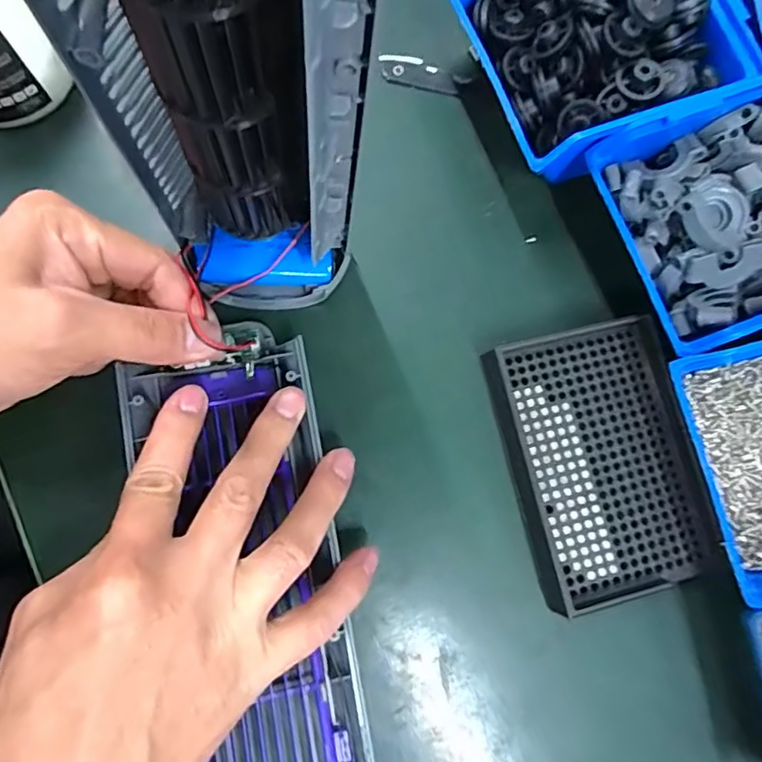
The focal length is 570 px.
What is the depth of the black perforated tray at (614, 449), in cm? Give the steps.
Opposite edges: (564, 332), (638, 596)
Physical size ~ 14.1 cm
Size in pixels = sqrt((638 - 564)**2 + (596 - 332)**2) = 274 px
Depth = focal length * physical size / size in pixels = 570 * 14.1 / 274 = 29.3 cm
